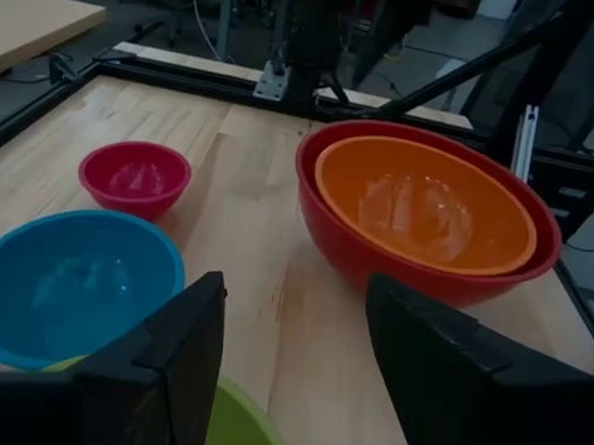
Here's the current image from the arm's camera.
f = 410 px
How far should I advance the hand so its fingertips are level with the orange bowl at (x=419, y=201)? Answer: Projected onto the approach axis, the distance from the fingertips to the orange bowl at (x=419, y=201) comes to 357 mm.
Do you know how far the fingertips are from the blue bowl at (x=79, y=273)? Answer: Measured from the fingertips, the blue bowl at (x=79, y=273) is 311 mm away.
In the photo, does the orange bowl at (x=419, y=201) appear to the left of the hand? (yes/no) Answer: no
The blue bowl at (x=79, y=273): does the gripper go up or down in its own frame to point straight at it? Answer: In the end effector's frame, the vertical direction toward the blue bowl at (x=79, y=273) is down.
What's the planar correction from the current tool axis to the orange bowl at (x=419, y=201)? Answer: In the gripper's frame, pointing the fingers straight at the orange bowl at (x=419, y=201) calls for a shift of 165 mm right and 81 mm down.
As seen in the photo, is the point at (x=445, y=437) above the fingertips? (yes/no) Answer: No.
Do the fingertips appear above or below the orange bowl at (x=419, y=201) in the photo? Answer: In the photo, the fingertips are below the orange bowl at (x=419, y=201).
